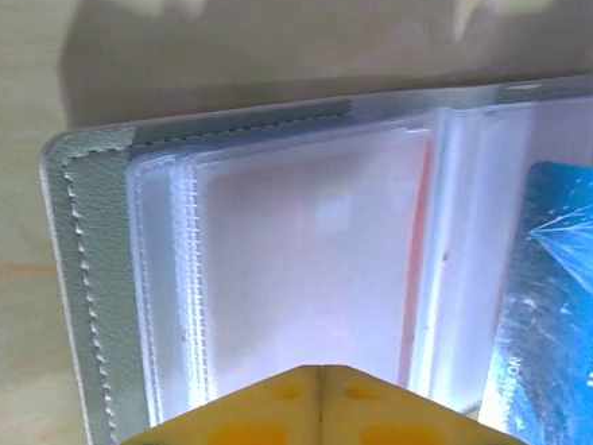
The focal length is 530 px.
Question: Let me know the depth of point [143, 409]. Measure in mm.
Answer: 99 mm

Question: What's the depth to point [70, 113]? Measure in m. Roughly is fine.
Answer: 0.08 m

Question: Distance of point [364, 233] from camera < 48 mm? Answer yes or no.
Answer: no

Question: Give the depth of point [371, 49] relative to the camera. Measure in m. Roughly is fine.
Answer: 0.11 m

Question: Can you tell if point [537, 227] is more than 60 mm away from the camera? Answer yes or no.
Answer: yes

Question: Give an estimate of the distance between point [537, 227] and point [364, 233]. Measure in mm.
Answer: 50 mm

